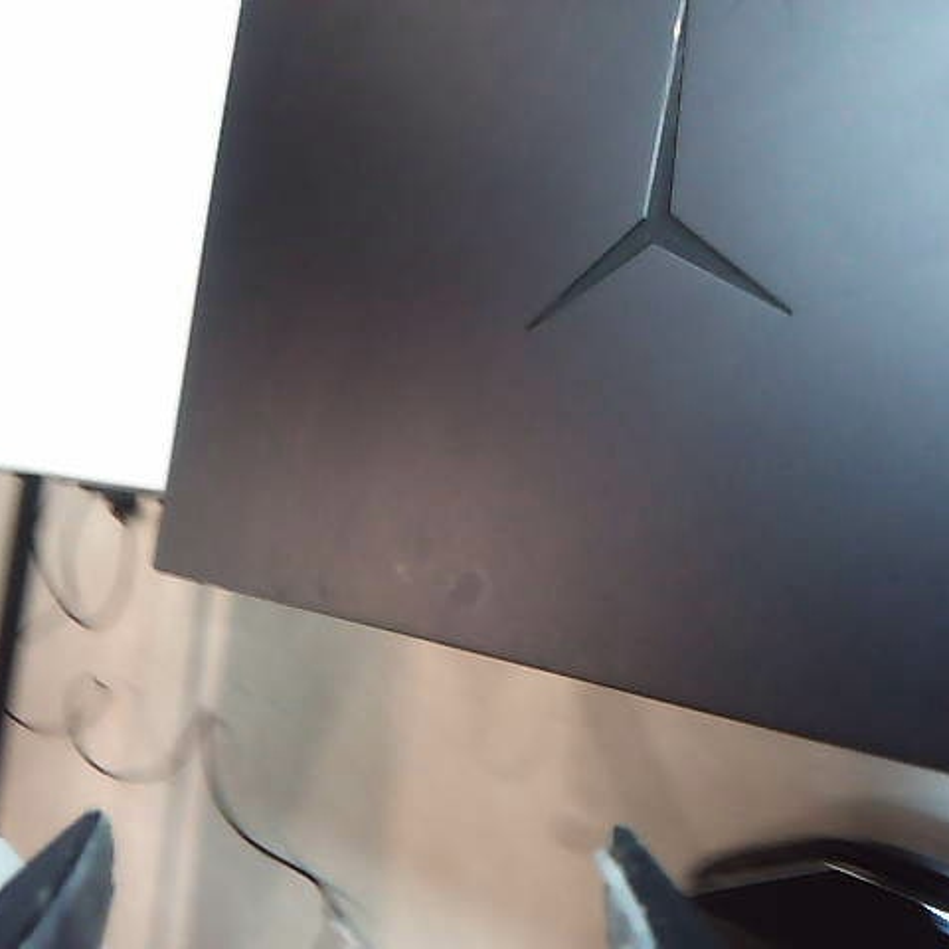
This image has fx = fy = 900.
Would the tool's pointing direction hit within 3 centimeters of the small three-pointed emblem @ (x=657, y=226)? no
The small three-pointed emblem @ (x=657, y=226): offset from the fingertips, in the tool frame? right: 5.2 centimeters, up: 2.6 centimeters and forward: 13.0 centimeters
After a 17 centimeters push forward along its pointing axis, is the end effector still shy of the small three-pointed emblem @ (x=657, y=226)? no
